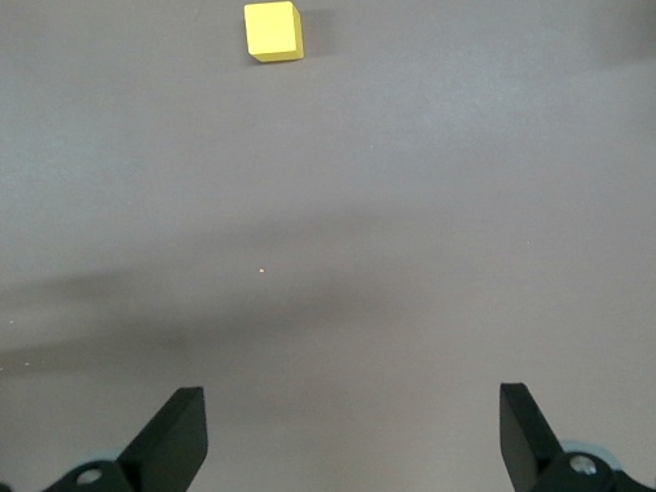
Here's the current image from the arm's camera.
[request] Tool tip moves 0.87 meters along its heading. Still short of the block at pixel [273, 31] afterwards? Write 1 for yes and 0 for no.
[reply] 0
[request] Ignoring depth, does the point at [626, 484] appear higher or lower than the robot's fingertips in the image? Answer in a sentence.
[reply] The point at [626, 484] is lower in the image.
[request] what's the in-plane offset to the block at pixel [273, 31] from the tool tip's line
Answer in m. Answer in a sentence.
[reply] That's 0.099 meters to the left and 0.200 meters up.
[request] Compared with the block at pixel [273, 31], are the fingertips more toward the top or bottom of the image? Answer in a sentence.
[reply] The fingertips are closer to the bottom edge than the block at pixel [273, 31].
